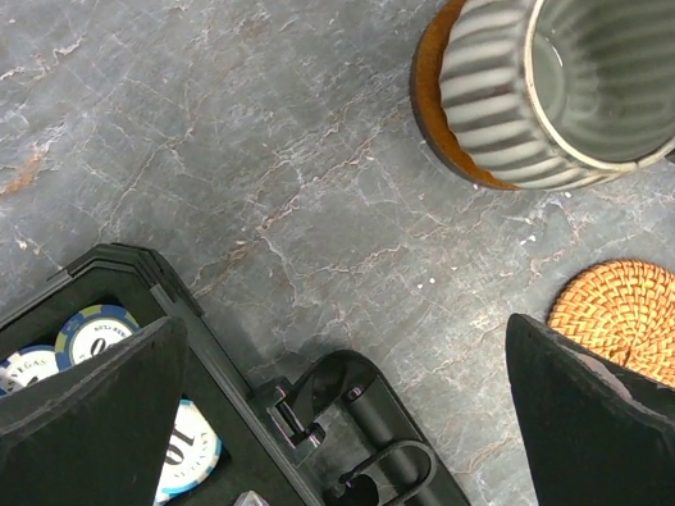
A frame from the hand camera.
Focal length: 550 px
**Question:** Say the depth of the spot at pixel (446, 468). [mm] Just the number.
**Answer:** 291

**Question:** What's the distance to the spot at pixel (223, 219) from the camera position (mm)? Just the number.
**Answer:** 283

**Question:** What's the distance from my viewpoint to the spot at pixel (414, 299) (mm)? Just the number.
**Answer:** 295

